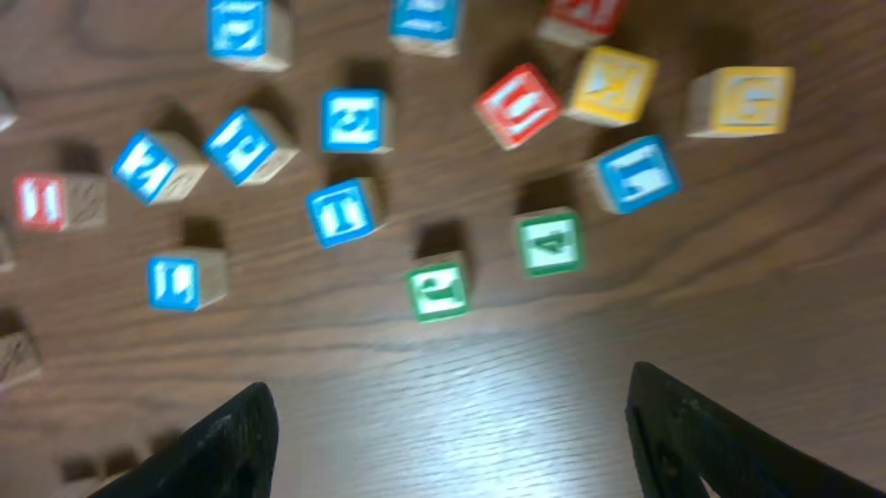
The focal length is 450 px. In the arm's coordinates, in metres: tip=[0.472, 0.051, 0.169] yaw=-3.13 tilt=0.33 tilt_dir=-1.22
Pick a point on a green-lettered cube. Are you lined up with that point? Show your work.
Green-lettered cube: pixel (548, 228)
Going straight down, the gripper lands at: (472, 272)
Gap right in the picture: about 0.039 m
Gap up in the picture: about 0.029 m
Picture right, in the arm's axes = (cos(yaw), sin(yaw)) = (cos(-3.13), sin(-3.13)) = (-1.000, -0.012)
Picture up, in the arm's axes = (-sin(yaw), cos(yaw)) = (0.012, -1.000)
Move = gap right * picture right + gap up * picture up = 0.039 * (-1.000, -0.012) + 0.029 * (0.012, -1.000) = (-0.039, -0.029) m
Goal = tip + move = (0.472, 0.051) + (-0.039, -0.029) = (0.433, 0.022) m
Length of the move = sqrt((-0.039)^2 + (-0.029)^2) = 0.049 m
Lined up (within 0.02 m)? 0.049 >= 0.02, so no
